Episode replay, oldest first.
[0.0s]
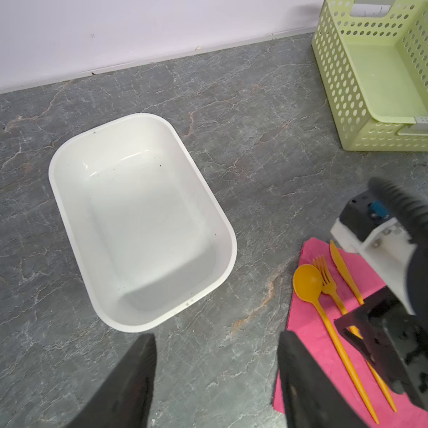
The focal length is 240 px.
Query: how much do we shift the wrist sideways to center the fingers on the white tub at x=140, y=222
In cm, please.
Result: left: 10 cm
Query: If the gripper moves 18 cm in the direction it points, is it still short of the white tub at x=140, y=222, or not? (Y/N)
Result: Y
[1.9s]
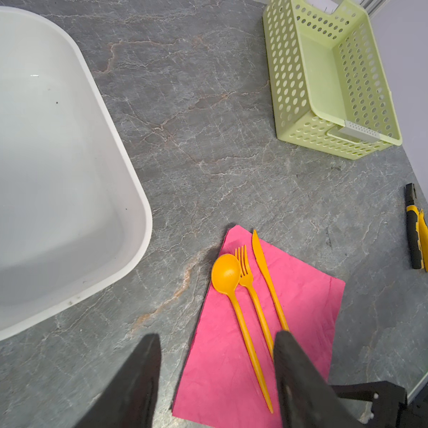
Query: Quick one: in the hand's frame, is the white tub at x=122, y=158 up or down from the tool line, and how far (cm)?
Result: up: 3 cm
